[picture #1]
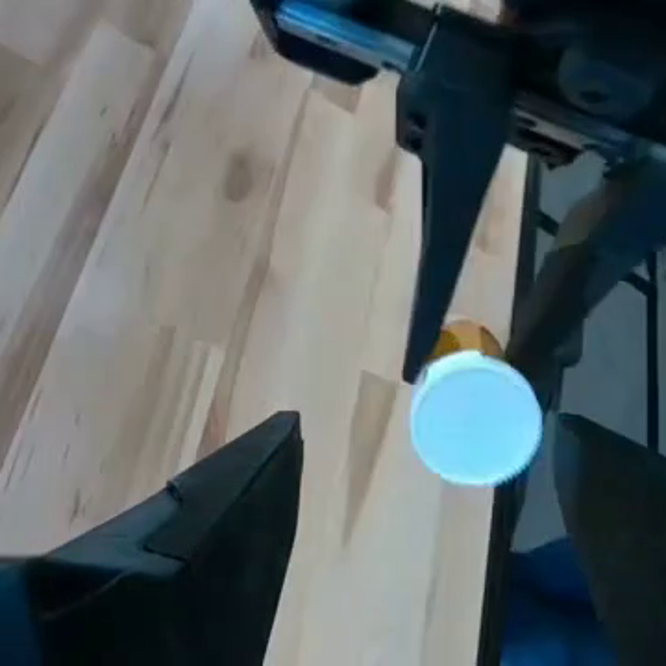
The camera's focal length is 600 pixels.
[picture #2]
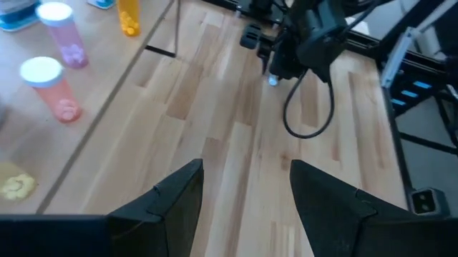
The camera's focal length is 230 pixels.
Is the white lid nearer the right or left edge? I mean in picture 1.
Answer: Right.
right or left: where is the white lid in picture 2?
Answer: Left.
